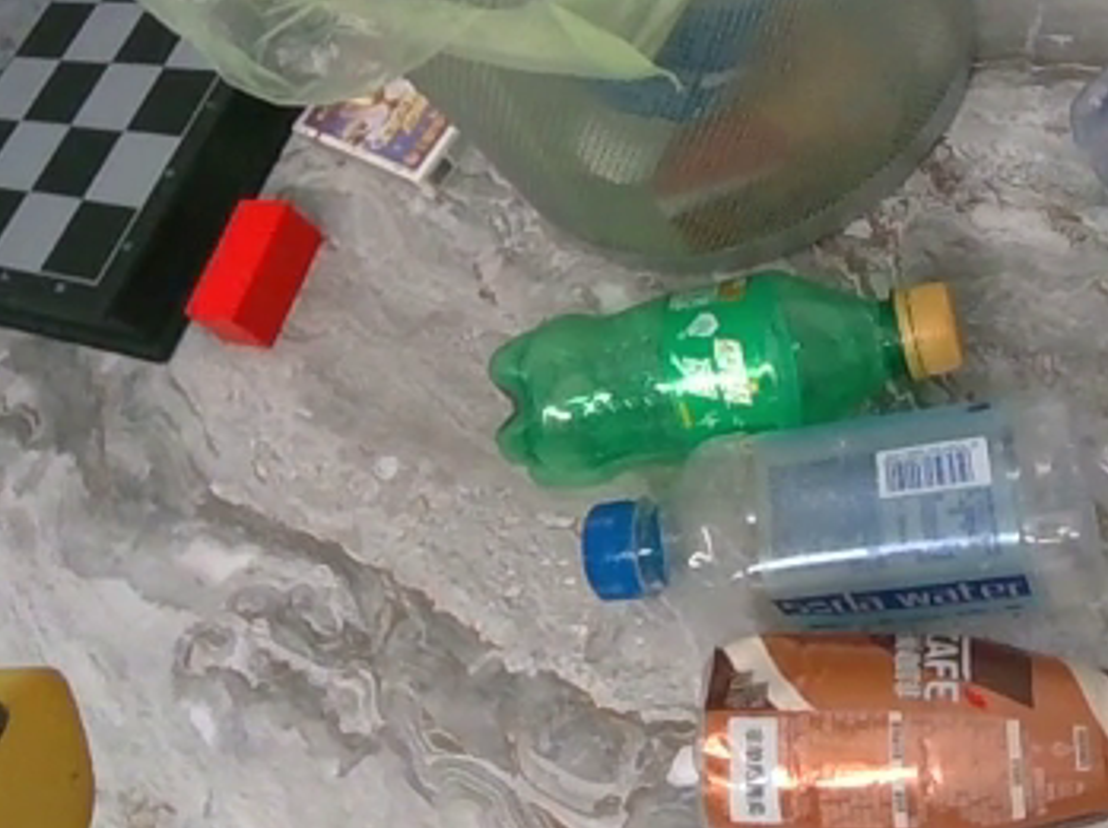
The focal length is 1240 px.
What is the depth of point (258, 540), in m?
0.502
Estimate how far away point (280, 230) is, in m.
0.553
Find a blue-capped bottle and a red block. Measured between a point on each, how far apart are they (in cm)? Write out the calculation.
Blue-capped bottle: pixel (925, 512), depth ≈ 35.7 cm
Red block: pixel (242, 299), depth ≈ 53.5 cm
Offset in the image plane ≈ 26.5 cm
Depth offset = 53.5 − 35.7 = 17.8 cm
Total distance = √(offset in the image plane² + depth offset²) = √(26.5² + 17.8²) = 31.9 cm
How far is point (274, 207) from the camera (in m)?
0.556
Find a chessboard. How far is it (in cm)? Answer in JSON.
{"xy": [87, 188], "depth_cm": 59.0}
